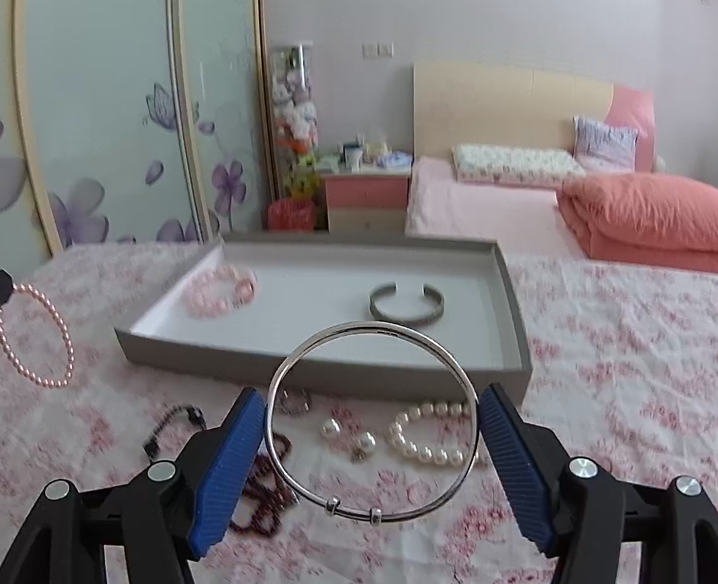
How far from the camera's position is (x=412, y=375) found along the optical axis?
239mm

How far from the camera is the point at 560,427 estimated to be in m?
0.221

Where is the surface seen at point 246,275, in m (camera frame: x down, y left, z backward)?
(-0.018, 0.121, -0.408)

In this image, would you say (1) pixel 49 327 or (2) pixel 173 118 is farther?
(2) pixel 173 118

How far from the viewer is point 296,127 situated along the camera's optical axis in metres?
1.997

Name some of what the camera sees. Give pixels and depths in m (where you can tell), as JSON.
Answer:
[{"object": "pink bead bracelet", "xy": [220, 290]}, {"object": "white pearl bracelet", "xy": [428, 432]}, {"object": "grey cuff", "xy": [407, 304], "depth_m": 0.357}, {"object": "black bead bracelet", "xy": [172, 426]}, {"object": "grey tray", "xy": [324, 359]}, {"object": "small ring", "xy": [293, 402]}]

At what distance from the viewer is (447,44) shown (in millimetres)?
1814

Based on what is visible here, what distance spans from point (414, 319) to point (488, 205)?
128.9cm

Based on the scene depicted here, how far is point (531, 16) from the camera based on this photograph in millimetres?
1620

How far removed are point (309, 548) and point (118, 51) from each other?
1475mm

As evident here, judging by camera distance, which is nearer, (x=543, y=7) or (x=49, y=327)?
(x=49, y=327)

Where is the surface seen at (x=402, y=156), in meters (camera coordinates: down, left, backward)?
(-0.745, -0.236, -2.048)

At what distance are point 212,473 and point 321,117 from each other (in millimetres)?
2342

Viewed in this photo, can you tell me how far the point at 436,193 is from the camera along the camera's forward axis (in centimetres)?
161.2

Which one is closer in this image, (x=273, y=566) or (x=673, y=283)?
(x=273, y=566)

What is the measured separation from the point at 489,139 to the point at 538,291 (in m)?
1.890

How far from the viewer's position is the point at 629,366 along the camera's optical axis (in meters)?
0.259

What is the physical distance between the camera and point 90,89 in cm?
88.8
